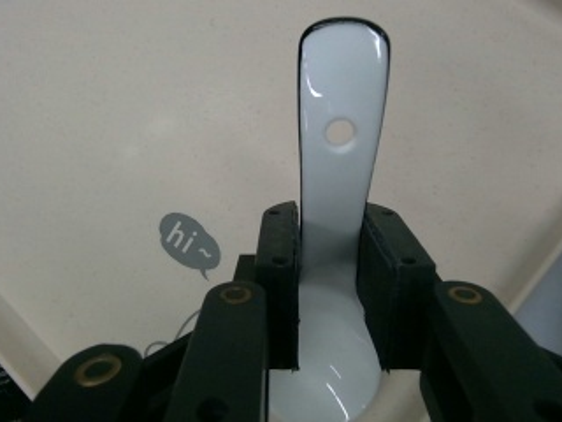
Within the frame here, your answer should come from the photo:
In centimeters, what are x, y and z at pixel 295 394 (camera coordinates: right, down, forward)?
(0.4, 4.6, 9.4)

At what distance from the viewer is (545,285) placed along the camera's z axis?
13.9 centimetres

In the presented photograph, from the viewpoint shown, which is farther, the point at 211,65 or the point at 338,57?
the point at 211,65

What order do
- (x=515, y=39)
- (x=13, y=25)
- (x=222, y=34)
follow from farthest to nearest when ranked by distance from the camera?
1. (x=13, y=25)
2. (x=222, y=34)
3. (x=515, y=39)

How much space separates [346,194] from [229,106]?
10.5 cm

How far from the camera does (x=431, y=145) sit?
0.15m

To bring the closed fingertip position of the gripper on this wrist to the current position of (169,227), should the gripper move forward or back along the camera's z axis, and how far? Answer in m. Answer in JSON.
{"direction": "forward", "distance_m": 0.054}

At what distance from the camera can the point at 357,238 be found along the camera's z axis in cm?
8.9

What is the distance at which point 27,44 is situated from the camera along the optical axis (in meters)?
0.20

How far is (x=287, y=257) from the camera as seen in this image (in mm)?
74

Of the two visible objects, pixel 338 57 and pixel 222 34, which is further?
pixel 222 34

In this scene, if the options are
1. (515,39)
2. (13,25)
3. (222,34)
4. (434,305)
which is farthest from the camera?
(13,25)

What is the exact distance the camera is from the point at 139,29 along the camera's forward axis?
0.19m

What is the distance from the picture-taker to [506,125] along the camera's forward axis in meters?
0.15

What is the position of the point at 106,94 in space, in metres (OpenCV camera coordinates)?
(-0.083, -0.055, 0.183)

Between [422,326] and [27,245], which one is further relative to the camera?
[27,245]

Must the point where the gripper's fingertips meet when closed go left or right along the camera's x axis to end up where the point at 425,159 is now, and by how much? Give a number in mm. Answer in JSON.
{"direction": "right", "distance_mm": 46}

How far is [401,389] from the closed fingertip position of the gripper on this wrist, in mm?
73

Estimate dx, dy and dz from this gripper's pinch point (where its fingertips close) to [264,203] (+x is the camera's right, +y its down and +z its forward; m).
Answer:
(-0.020, -0.010, 0.049)

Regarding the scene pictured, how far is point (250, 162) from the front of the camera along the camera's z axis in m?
0.17

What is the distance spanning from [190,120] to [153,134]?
0.060ft

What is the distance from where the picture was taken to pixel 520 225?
0.14 meters

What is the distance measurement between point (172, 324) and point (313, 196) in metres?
0.10

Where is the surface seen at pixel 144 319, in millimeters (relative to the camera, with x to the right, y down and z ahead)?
(-56, 45, 160)

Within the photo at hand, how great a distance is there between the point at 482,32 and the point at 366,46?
11.6 cm

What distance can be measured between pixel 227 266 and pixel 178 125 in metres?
0.07

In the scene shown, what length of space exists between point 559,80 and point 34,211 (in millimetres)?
235
